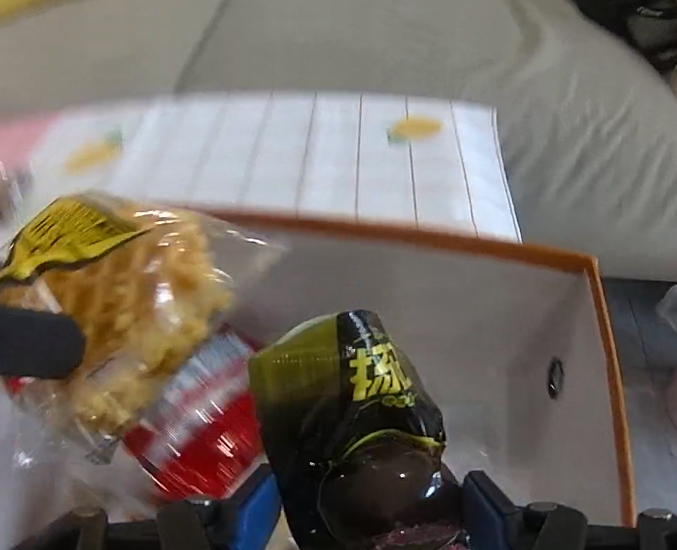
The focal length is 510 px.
<question>Which is nearer to the camera, would you say: point (512, 517) or the red packet at (194, 424)?</question>
<answer>Point (512, 517) is nearer.</answer>
<question>Which is nearer to the camera, would you say: the orange-rimmed box at (606, 333) or the dark snack pouch at (361, 417)?</question>
<answer>The dark snack pouch is nearer.</answer>
<question>Which is nearer to the camera, would you say: point (430, 173) or point (527, 84)?</question>
<answer>Point (430, 173) is nearer.</answer>
<question>Which is nearer to the camera, would you say: point (146, 82) or point (172, 410)?</question>
<answer>Point (172, 410) is nearer.</answer>
<question>Which is nearer to the camera, would you say: point (400, 315) or point (432, 528)?</question>
<answer>Point (432, 528) is nearer.</answer>
<question>How far does point (432, 528) sit from point (527, 84)?</question>
<answer>I get 60.3 cm.</answer>
<question>Judging from the image, how far is the dark snack pouch at (361, 417) from point (400, 315)?</question>
<answer>Roughly 17.2 cm in a straight line.</answer>
